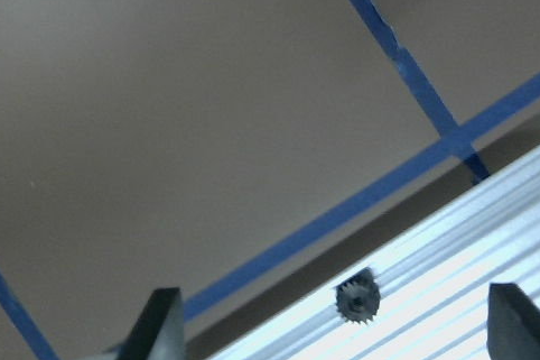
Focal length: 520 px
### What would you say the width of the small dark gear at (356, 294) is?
approximately 0.8 inches

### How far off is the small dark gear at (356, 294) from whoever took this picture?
approximately 9.8 inches

